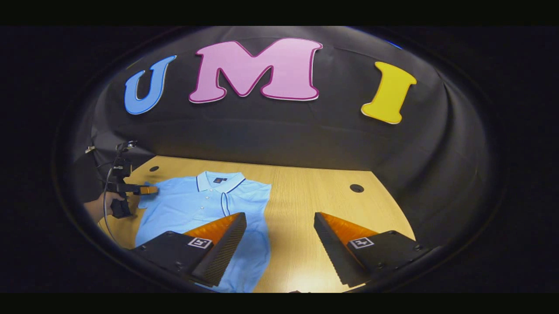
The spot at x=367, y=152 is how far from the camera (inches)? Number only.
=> 17.9
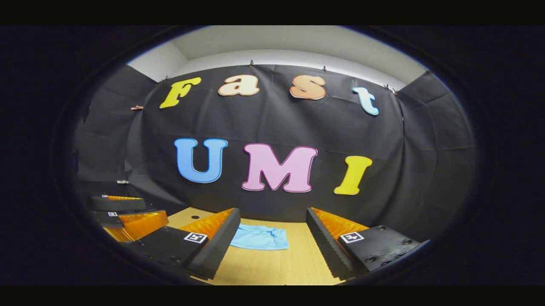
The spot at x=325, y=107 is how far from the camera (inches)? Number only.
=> 22.9
